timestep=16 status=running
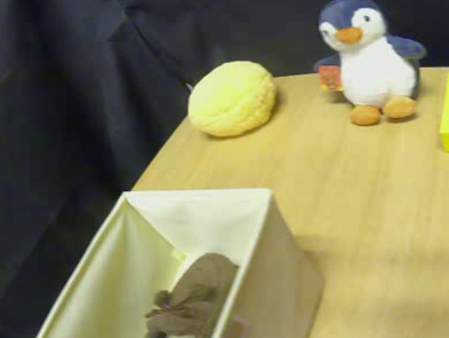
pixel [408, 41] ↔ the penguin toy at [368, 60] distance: 0.072m
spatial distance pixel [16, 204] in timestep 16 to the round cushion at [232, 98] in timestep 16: 0.672m
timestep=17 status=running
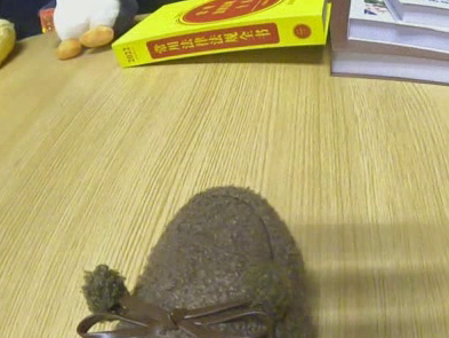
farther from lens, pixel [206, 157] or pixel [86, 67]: Pixel [86, 67]
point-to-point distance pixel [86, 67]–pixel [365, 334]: 0.509m
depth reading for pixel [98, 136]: 0.362m
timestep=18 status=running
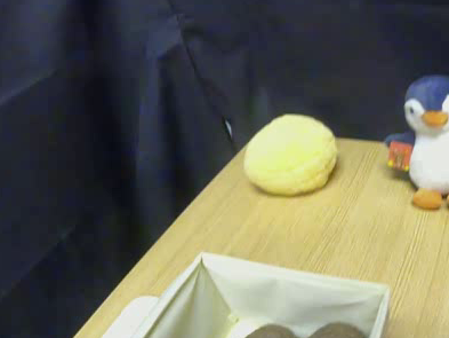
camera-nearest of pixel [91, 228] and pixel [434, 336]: Pixel [434, 336]
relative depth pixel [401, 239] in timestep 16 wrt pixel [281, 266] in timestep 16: 0.094m
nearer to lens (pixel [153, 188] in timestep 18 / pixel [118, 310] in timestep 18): Pixel [118, 310] in timestep 18
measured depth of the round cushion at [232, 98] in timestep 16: 0.645m
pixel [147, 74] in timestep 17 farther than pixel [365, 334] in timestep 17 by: 0.269m
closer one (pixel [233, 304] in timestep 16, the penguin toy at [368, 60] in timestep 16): Pixel [233, 304] in timestep 16
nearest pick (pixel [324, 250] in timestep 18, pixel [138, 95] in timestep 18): Pixel [324, 250] in timestep 18
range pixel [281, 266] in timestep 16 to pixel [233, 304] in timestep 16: 0.078m
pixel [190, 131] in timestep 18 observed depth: 1.121m
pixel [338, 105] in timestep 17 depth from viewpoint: 0.345m
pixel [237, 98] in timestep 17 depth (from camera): 0.374m
